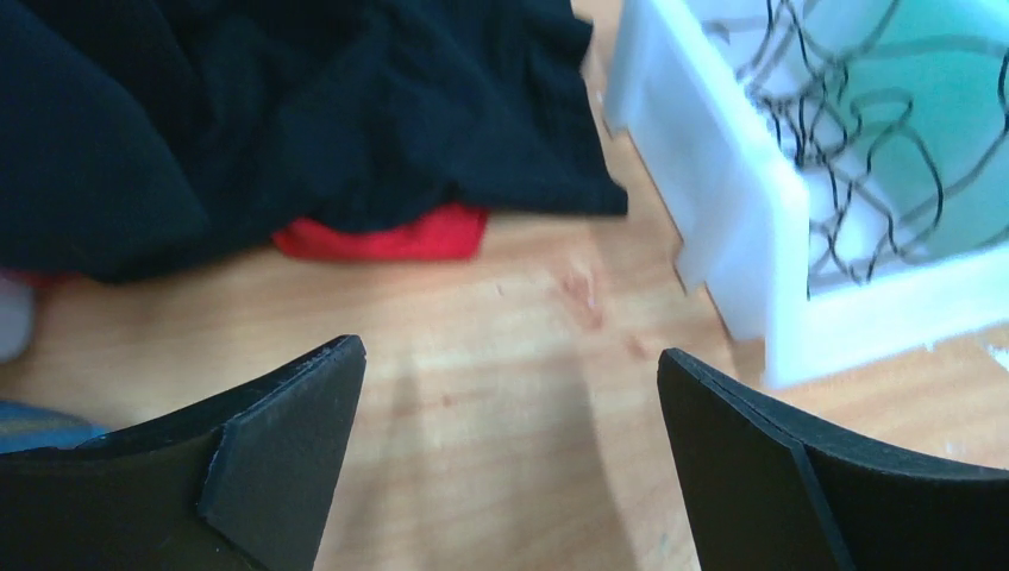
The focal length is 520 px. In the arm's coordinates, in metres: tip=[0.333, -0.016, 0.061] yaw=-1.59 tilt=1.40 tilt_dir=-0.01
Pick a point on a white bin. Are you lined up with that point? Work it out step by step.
White bin: pixel (898, 62)
Going straight down, the gripper lands at: (517, 407)
Error right in the picture ≈ 0.158 m
Error up in the picture ≈ 0.132 m
Picture right, in the arm's axes = (cos(yaw), sin(yaw)) = (cos(-1.59), sin(-1.59)) = (-0.019, -1.000)
Picture up, in the arm's axes = (-sin(yaw), cos(yaw)) = (1.000, -0.019)
Move = error right · picture right + error up · picture up = 0.158 · (-0.019, -1.000) + 0.132 · (1.000, -0.019) = (0.129, -0.161) m
New position = tip + move = (0.333, -0.016) + (0.129, -0.161) = (0.462, -0.177) m
Distance to move = √(0.129² + (-0.161)²) = 0.206 m
Lined up (within 0.02 m)? 0.206 ≥ 0.02, so no
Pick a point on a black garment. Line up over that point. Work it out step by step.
Black garment: pixel (212, 118)
Going straight down, the gripper lands at: (517, 407)
Error right in the picture ≈ -0.132 m
Error up in the picture ≈ 0.112 m
Picture right, in the arm's axes = (cos(yaw), sin(yaw)) = (cos(-1.59), sin(-1.59)) = (-0.019, -1.000)
Picture up, in the arm's axes = (-sin(yaw), cos(yaw)) = (1.000, -0.019)
Move = error right · picture right + error up · picture up = -0.132 · (-0.019, -1.000) + 0.112 · (1.000, -0.019) = (0.115, 0.130) m
New position = tip + move = (0.333, -0.016) + (0.115, 0.130) = (0.448, 0.114) m
Distance to move = √(0.115² + 0.130²) = 0.174 m
Lined up already (within 0.02 m)? 0.174 ≥ 0.02, so no
